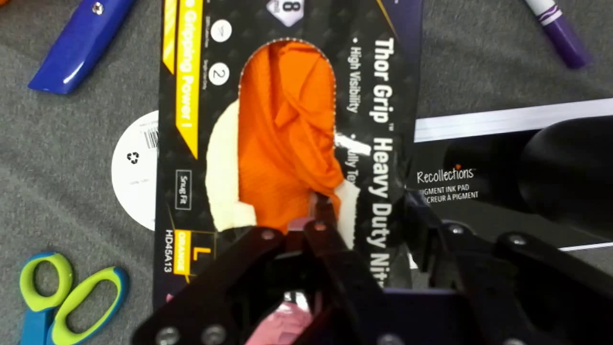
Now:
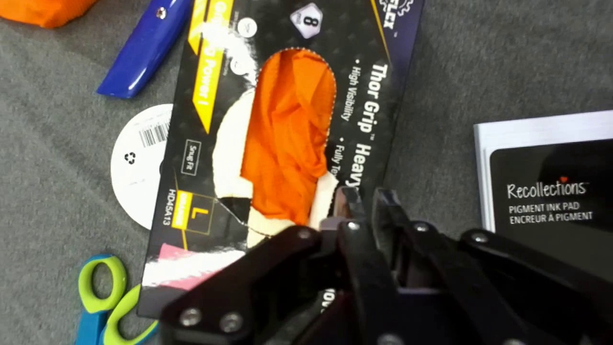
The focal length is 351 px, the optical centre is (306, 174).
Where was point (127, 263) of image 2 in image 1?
[72, 259]
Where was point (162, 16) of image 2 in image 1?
[99, 11]
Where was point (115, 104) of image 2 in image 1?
[49, 99]
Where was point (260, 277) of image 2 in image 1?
on the gripper
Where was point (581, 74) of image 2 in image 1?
[477, 79]
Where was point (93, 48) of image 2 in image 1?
[19, 39]
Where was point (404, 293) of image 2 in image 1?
on the gripper
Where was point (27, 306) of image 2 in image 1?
out of view
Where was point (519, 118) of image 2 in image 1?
[430, 115]
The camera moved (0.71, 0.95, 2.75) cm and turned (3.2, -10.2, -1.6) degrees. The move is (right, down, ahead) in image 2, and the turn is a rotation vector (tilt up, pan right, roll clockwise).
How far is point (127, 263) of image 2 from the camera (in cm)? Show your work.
Match in image 1: (72, 259)
Lens distortion: small
Without the rotation = (72, 259) rotated by (-3.2, 10.2, 1.6) degrees = (149, 266)
Parallax in x = 149 − 127 = 22 px
Pixels from centre = 149 − 306 = -157 px
Depth = (focal length × move right − pixels from centre × move ahead) ÷ parallax = (351 × 0.71 − (-157) × 2.75) ÷ 22 = (249.21 − (-431.75)) ÷ 22 = 680.96 ÷ 22 = 31.0 cm
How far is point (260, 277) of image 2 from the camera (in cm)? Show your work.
Match in image 1: it moves with the camera, so can't triangulate
Depth ≈ 9.7 cm
